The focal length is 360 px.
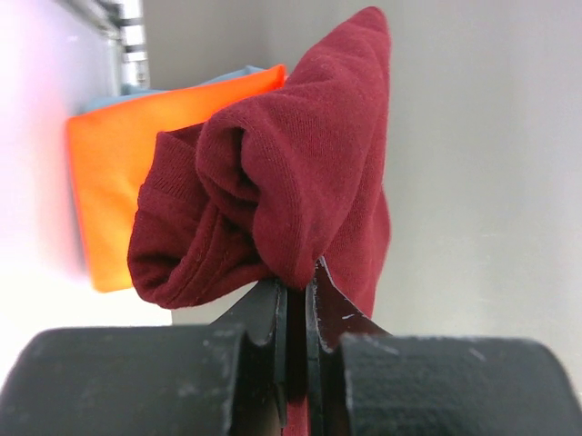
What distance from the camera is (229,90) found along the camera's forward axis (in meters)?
0.32

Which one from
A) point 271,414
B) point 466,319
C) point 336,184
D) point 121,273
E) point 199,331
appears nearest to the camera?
point 199,331

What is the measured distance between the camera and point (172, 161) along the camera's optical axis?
0.413 ft

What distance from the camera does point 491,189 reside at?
377 millimetres

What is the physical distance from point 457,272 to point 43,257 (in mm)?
412

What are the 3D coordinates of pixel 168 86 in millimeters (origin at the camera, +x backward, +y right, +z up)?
(-389, -140, 146)

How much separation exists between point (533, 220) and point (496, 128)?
0.348ft

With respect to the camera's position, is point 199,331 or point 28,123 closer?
point 199,331

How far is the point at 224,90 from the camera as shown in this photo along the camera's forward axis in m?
0.32

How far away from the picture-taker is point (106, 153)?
13.58 inches

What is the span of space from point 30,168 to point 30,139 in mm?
26

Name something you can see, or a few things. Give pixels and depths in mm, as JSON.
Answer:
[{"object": "orange shirt", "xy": [127, 173], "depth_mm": 345}, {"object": "dark maroon t-shirt", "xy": [282, 182], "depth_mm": 102}]

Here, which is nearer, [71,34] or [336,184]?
[336,184]

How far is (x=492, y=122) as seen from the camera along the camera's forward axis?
0.37m

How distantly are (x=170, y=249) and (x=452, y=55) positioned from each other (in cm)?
37.1

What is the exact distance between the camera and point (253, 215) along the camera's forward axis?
0.383 ft

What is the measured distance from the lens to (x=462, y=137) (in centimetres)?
37.5

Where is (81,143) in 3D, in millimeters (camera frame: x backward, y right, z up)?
(-346, -211, 74)
